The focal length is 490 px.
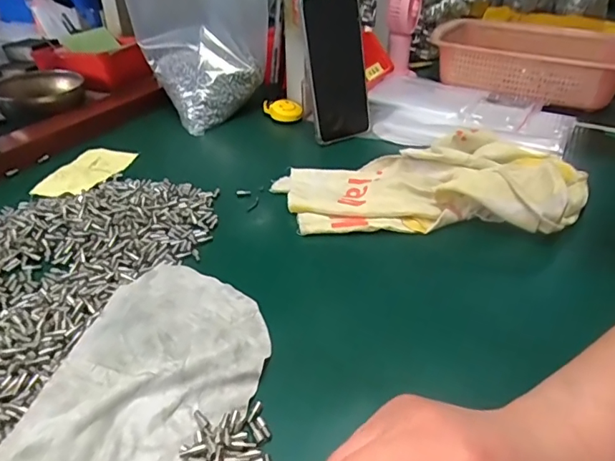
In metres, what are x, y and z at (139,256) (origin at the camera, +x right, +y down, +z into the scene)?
(-0.139, 0.022, 0.418)

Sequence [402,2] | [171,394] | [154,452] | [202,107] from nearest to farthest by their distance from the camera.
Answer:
[154,452] → [171,394] → [202,107] → [402,2]

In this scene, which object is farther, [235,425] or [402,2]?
[402,2]

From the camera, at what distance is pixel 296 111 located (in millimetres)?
662

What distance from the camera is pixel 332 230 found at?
0.443 metres

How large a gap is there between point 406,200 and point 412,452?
0.322 meters

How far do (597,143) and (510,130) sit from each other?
0.158 meters

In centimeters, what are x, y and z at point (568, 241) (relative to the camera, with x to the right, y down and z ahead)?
(23.4, 1.0, 42.5)

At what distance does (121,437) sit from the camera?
0.921 feet

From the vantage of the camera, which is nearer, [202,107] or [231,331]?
[231,331]

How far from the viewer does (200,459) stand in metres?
0.268

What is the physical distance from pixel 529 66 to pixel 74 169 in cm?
58.6

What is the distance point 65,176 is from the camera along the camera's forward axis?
52.6 cm

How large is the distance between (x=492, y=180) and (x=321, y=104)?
1.090 ft

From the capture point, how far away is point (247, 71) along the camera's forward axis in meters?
0.652

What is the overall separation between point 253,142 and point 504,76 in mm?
374

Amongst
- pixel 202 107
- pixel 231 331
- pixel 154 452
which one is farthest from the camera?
pixel 202 107

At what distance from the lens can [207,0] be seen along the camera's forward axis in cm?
62.8

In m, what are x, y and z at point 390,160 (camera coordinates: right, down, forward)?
(0.090, -0.075, 0.522)

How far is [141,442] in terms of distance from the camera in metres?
0.282

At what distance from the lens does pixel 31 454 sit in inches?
10.36

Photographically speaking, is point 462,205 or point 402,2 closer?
point 462,205

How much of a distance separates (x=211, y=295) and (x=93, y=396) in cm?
10.9
